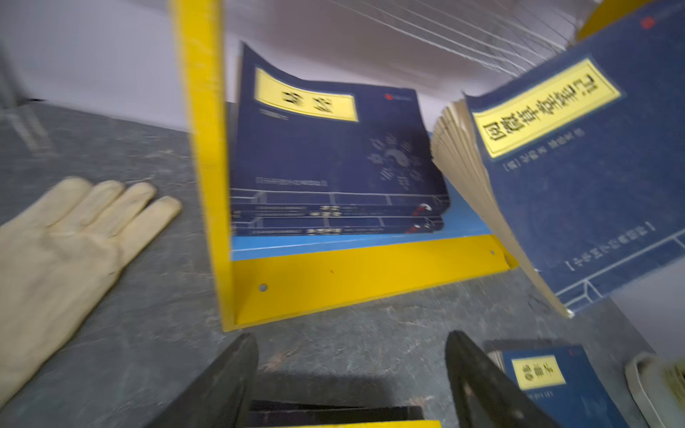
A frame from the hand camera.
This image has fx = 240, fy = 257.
I'm trying to aim at the top navy book at pixel (329,143) — tell me the sideways and up/down shift. I need it in cm. Format: JSON Count left and down as positive. -> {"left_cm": 1.2, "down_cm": -4.4}
What is the separation between the fingertips and the cream glove (cm)? Format: JSON -> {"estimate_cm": 34.8}
Gripper needs to go left or right to reach the yellow label at pixel (574,92)? Format: JSON -> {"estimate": "right"}
What's the forward offset of the yellow label at pixel (574,92) from the fingertips along the tool axis (cm)? Format: JSON -> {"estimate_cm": 11.0}
State the up/down offset of the yellow label at pixel (574,92) from the gripper's pointing line in the gripper's own frame. I need it in cm. Format: JSON Count down as positive. -> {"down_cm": -8.2}
Tell me how much farther the gripper must advance to line up with the top navy book at pixel (329,143). I need it in cm. Format: JSON -> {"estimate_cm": 14.8}
